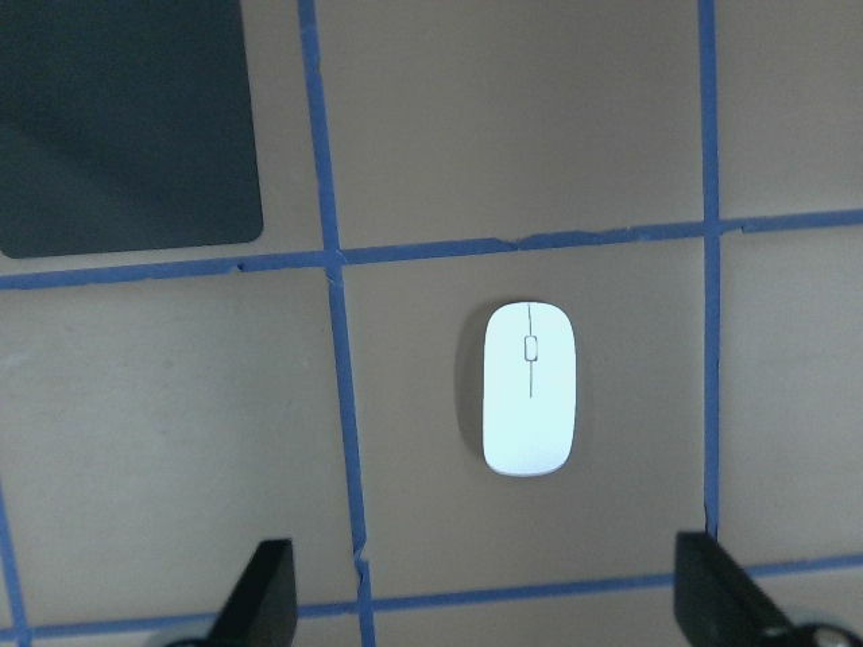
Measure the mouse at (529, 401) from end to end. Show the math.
True size ≈ 11.4 cm
Edge pixels: (529, 302), (529, 475)
Size in pixels = 475 - 302 = 173 px
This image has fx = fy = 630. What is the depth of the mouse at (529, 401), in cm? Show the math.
Depth = focal length × true size / size in pixels = 630 × 11.4 / 173 = 41.5 cm
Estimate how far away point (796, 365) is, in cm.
41.7
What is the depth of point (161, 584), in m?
0.430
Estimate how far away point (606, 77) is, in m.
0.381
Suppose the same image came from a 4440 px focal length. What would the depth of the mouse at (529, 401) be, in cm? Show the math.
Depth = focal length × true size / size in pixels = 4440 × 11.4 / 173 = 292.6 cm
